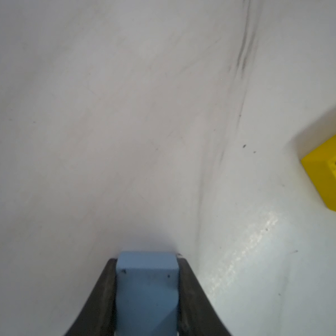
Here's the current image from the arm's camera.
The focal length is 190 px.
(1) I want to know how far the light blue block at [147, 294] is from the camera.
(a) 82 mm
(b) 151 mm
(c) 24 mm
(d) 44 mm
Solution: (a)
